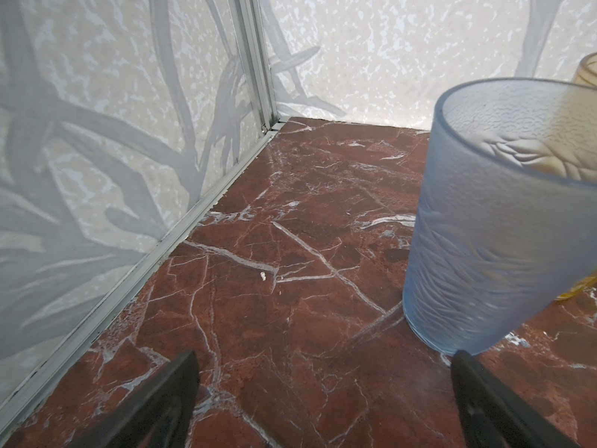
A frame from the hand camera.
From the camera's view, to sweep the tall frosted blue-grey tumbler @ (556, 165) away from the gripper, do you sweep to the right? yes
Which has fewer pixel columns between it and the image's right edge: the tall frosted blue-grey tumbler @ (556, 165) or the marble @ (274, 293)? the tall frosted blue-grey tumbler
